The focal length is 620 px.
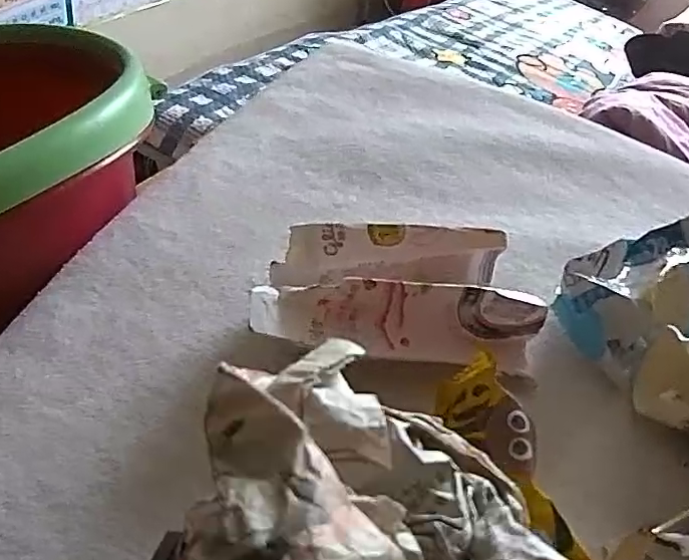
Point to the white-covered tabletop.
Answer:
[383, 149]

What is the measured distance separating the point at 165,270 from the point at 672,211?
0.287 metres

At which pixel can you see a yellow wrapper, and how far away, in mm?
(478, 398), 171 mm

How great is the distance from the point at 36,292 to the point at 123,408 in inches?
3.14

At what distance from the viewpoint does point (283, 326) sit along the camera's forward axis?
19.3cm

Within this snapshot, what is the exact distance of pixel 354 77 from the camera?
0.395 metres

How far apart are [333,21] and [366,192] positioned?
2.596 m

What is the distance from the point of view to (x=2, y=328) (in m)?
0.227

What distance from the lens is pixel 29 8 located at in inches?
55.12

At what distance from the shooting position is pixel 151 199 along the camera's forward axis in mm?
276

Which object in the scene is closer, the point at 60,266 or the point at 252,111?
the point at 60,266

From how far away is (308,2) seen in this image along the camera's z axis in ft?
7.914

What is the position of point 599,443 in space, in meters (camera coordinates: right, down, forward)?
(0.093, 0.057, 0.205)

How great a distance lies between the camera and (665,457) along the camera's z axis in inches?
8.02

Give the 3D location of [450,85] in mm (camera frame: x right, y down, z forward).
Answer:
(71, -134, 403)

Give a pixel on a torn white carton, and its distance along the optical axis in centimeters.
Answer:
(391, 287), 20.7 centimeters

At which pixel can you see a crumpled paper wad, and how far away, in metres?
(362,548), 0.080 metres

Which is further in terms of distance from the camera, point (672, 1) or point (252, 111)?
point (672, 1)

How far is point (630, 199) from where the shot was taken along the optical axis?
1.107 feet

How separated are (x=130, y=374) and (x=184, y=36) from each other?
2010 millimetres

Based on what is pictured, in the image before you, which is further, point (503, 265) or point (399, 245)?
point (503, 265)
